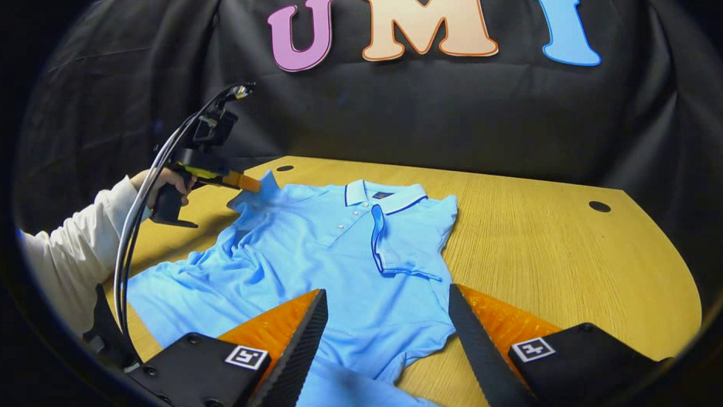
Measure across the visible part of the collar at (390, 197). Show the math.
Real span ≈ 14.7 cm
Edge pixels: (345, 194), (418, 200)
Apparent span = sqrt((418 - 345)^2 + (200 - 194)^2) = 73 px
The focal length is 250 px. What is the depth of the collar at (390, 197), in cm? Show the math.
Distance = focal length * real span / apparent span = 250 * 14.7 / 73 = 50.3 cm
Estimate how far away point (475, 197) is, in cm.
49.3
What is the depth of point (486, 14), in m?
0.454
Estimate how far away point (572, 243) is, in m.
0.302
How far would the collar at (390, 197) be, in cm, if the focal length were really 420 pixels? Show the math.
Distance = focal length * real span / apparent span = 420 * 14.7 / 73 = 84.6 cm
